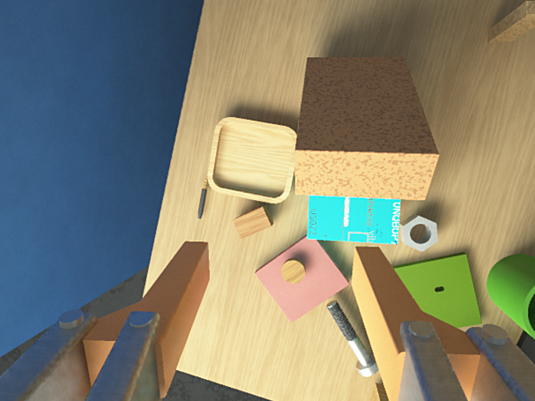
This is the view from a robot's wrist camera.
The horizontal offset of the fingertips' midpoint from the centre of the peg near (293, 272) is 11cm.
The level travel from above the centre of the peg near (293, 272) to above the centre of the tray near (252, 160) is 15cm.
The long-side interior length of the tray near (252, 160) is 10cm.
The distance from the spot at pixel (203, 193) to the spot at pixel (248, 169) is 7cm.
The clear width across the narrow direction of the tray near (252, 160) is 9cm.
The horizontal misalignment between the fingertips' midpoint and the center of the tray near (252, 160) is 8cm.
